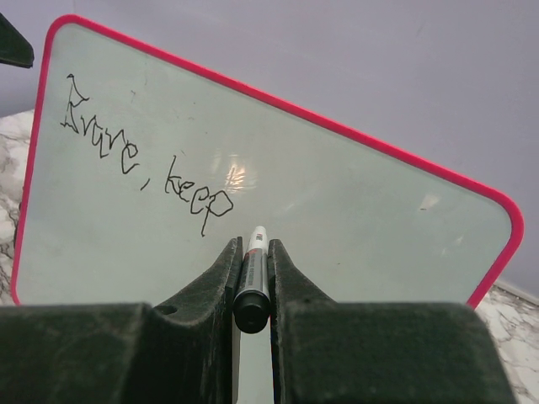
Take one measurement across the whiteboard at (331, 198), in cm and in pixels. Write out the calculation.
Physical size ≈ 35.8 cm
Opposite edges: (28, 157), (522, 225)
Size in the image = sqrt((522 - 28)^2 + (225 - 157)^2) = 499 px
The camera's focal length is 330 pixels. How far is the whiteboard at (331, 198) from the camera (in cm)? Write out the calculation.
Distance from the camera = focal length * physical size / size in the image = 330 * 35.8 / 499 = 23.7 cm
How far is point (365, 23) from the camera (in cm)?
50.2
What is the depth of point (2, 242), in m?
0.393
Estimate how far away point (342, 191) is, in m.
0.208
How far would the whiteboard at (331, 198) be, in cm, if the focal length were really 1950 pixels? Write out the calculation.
Distance from the camera = focal length * physical size / size in the image = 1950 * 35.8 / 499 = 139.9 cm
